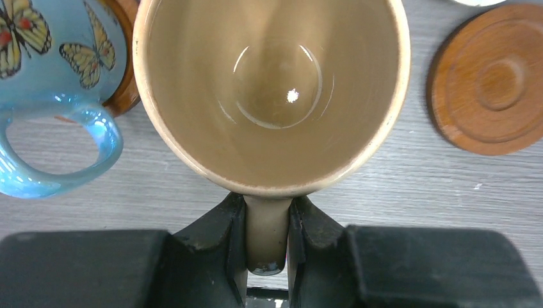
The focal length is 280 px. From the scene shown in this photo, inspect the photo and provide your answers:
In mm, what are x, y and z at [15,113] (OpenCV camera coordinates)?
(-111, -18, 118)

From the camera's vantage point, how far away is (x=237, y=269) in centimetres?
9.7

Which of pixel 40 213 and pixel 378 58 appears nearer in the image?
pixel 378 58

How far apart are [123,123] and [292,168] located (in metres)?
0.167

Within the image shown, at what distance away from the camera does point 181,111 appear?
104 mm

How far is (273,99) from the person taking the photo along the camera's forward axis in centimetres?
16.4

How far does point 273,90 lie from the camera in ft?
0.535

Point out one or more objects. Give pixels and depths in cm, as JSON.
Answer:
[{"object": "bare wooden coaster", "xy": [490, 80], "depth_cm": 20.6}, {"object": "tan cup", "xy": [269, 97], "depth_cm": 16.4}]

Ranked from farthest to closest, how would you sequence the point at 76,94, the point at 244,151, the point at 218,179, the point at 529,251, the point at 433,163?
the point at 529,251 → the point at 433,163 → the point at 76,94 → the point at 244,151 → the point at 218,179

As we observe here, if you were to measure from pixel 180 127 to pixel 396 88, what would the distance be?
7.4 cm

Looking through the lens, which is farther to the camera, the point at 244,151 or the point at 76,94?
the point at 76,94

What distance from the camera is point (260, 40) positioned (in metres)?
0.151

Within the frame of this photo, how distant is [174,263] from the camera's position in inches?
1.73

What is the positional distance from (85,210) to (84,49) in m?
0.147

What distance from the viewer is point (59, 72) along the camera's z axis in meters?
0.129

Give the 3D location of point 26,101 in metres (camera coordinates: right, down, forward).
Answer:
(-0.107, -0.024, 0.120)

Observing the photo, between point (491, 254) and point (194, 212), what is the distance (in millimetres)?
224

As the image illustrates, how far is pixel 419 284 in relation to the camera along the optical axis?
3.0 cm
